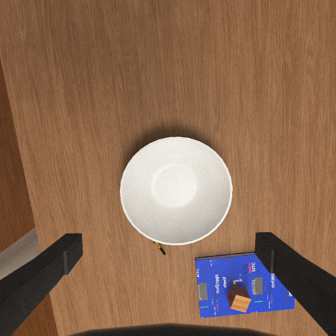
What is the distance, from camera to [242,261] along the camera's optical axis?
0.402 m

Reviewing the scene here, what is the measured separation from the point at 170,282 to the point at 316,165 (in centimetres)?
34.2

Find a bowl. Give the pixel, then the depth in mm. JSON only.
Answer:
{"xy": [176, 191], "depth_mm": 384}

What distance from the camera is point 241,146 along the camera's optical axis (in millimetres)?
374

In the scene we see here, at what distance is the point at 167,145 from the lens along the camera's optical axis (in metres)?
0.346

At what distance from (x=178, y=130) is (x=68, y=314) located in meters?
0.418

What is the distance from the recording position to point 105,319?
435 mm

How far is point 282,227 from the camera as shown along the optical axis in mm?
401

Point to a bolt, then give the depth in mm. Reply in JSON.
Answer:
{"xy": [160, 247], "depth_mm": 400}

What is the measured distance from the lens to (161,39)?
0.344 m

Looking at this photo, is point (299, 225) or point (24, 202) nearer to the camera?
point (299, 225)

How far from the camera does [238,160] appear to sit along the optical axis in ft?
1.242

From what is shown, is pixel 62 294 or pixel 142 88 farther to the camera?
pixel 62 294

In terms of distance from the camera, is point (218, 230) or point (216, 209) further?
point (218, 230)

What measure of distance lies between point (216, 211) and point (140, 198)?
131mm

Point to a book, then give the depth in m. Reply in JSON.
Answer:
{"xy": [240, 274], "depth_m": 0.407}

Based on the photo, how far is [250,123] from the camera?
367 millimetres

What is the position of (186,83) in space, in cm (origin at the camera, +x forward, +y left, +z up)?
(35.6, -3.0, 13.8)

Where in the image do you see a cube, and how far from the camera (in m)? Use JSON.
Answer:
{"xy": [238, 298], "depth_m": 0.383}

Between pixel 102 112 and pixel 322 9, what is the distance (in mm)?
383

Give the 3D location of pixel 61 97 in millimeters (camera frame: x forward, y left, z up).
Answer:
(359, 174, 116)
